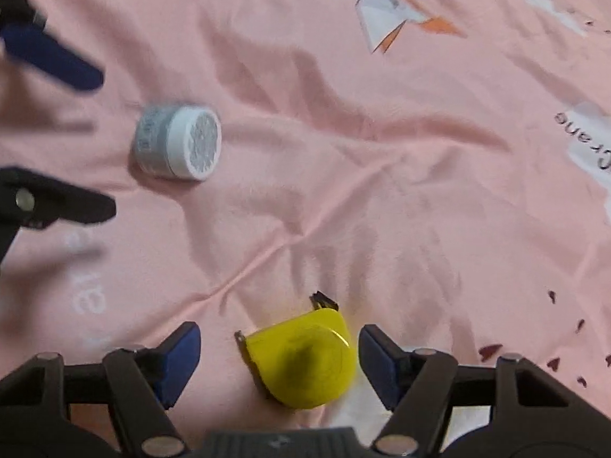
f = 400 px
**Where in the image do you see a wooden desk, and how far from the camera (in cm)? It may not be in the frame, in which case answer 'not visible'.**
not visible

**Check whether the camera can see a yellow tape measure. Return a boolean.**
True

